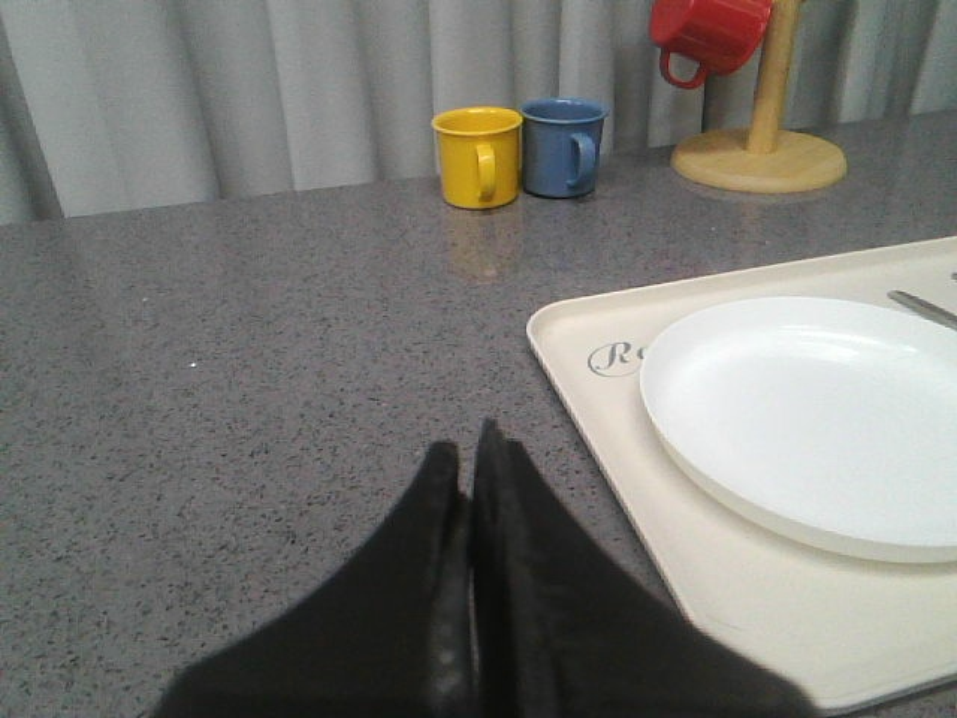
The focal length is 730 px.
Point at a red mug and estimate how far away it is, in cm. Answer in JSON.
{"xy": [719, 33], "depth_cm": 57.5}
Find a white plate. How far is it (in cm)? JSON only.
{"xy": [805, 410], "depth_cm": 36.3}
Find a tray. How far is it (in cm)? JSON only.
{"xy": [859, 628], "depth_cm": 26.0}
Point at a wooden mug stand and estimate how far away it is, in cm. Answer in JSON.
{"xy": [763, 157], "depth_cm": 66.0}
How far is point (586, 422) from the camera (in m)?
0.364
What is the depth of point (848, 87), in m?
0.759
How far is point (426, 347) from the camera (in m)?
0.433
